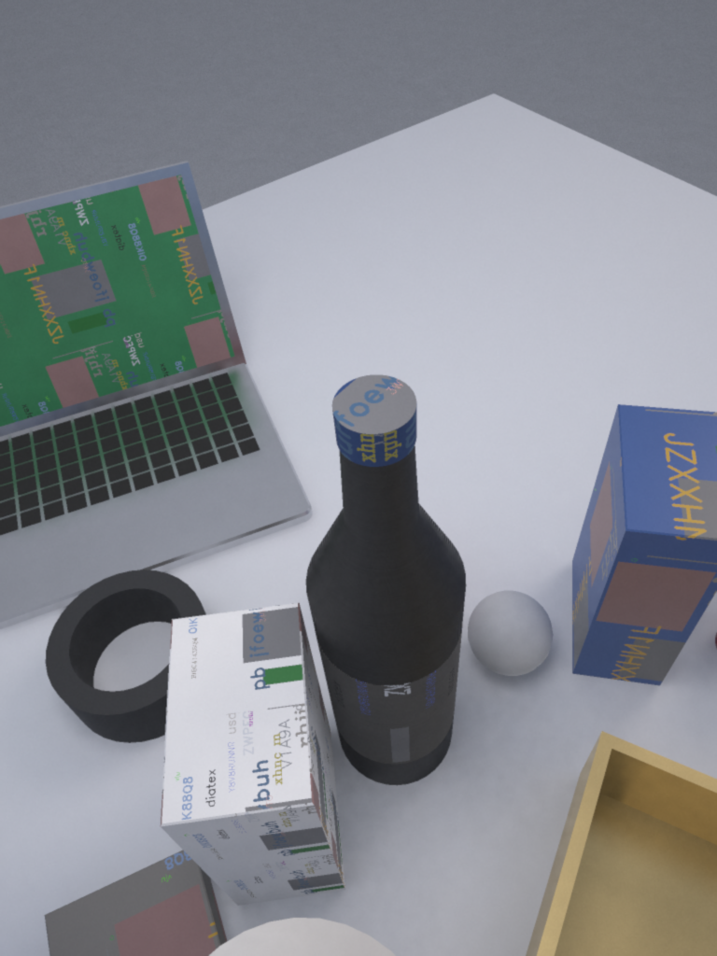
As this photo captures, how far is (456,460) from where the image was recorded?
63.5 centimetres

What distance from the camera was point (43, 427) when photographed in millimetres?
678

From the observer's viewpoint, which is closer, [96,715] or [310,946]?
[310,946]

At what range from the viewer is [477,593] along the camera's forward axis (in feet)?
1.804

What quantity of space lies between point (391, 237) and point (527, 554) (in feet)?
1.519

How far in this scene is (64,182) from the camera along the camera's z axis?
230.0cm

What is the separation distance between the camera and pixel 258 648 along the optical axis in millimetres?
345

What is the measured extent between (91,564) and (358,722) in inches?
11.17

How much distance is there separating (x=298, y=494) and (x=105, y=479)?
171 millimetres

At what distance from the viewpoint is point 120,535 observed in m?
0.591

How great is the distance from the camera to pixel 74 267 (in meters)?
0.632

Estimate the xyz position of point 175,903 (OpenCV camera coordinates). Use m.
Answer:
(-0.101, 0.236, 0.404)

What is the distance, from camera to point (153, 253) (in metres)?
0.648

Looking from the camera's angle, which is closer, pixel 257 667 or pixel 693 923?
pixel 257 667

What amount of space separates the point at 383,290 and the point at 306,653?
52.5 cm

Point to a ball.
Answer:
(510,633)

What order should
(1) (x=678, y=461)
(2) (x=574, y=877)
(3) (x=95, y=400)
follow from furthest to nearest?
(3) (x=95, y=400)
(1) (x=678, y=461)
(2) (x=574, y=877)

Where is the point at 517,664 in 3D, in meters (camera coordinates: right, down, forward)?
(0.103, 0.121, 0.472)
